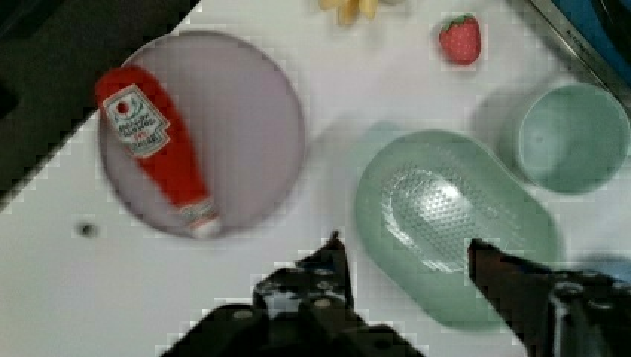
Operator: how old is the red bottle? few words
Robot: Can't tell from the photo.
Operator: Which is nearer in depth, the spot at x=390, y=231 or the spot at x=603, y=319?
Robot: The spot at x=603, y=319.
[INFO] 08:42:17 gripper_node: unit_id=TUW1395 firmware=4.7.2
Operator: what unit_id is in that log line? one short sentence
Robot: The unit_id is TUW1395.
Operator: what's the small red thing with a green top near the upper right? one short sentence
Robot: It looks like a strawberry.
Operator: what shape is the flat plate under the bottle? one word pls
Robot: Round
